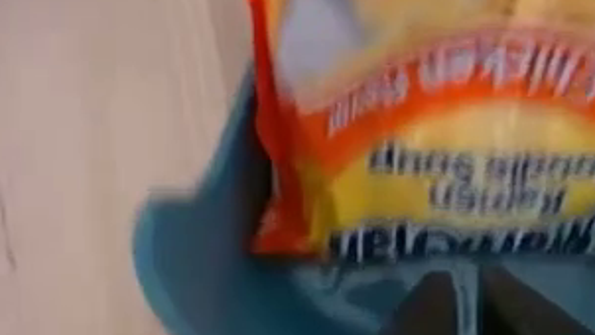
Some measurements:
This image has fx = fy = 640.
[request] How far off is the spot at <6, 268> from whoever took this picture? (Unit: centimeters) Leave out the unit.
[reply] 20.9
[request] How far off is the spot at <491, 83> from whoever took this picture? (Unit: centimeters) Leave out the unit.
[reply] 13.9
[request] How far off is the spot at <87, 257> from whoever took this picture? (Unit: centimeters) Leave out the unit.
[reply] 20.9
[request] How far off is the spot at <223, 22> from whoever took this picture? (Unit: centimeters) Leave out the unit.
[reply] 22.6
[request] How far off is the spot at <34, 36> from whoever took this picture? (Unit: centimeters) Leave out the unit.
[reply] 22.9
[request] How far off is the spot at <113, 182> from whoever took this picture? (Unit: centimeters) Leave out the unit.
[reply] 21.4
